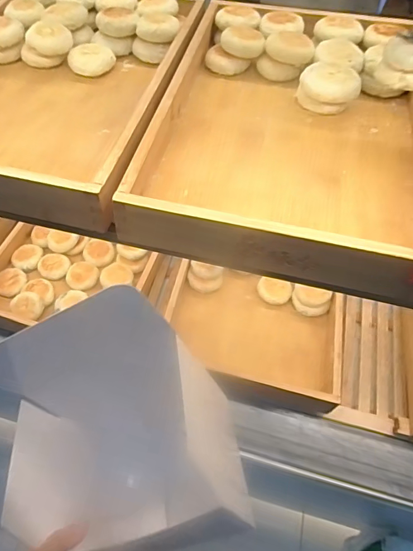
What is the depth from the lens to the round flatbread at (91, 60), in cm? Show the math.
Opposite edges: (66, 59), (116, 59)
True size parallel to the image plane ≈ 6.8 cm
Size in pixels = 116 − 66 = 50 px
Focal length ≈ 400 px
Depth = focal length × true size / size in pixels = 400 × 6.8 / 50 = 54.4 cm
